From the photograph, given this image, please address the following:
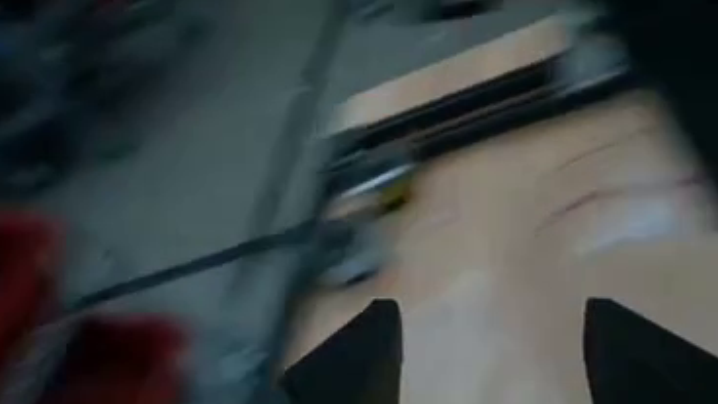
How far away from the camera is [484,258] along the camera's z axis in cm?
53.4

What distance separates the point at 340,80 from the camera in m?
2.658

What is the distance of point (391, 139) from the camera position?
0.706 meters

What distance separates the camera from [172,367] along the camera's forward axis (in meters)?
1.386

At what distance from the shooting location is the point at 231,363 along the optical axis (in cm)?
151.6

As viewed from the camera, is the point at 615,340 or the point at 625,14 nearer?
the point at 615,340

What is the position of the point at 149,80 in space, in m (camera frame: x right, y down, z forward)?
(-1.293, -0.757, 4.185)

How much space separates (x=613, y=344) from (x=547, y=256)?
425mm

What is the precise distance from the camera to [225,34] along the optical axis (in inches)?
157.16

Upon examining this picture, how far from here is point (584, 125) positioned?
572mm

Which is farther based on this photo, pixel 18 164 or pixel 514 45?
pixel 18 164

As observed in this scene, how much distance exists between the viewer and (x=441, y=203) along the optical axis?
617mm

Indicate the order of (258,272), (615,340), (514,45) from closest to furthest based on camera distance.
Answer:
(615,340) < (514,45) < (258,272)

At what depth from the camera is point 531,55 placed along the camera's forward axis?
0.668m

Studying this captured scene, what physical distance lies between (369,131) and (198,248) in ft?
5.789

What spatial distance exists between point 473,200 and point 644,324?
510mm

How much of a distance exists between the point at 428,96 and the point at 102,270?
84.3 centimetres

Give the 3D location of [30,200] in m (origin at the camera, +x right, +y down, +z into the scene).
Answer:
(-1.823, -0.008, 3.811)

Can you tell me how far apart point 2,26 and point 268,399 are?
3.872 metres

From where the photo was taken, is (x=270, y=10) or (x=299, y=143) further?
(x=270, y=10)

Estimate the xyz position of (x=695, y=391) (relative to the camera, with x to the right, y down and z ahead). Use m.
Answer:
(0.038, 0.022, 0.067)

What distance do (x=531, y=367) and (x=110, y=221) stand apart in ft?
9.420

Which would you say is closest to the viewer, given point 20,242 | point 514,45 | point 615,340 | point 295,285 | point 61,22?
point 615,340
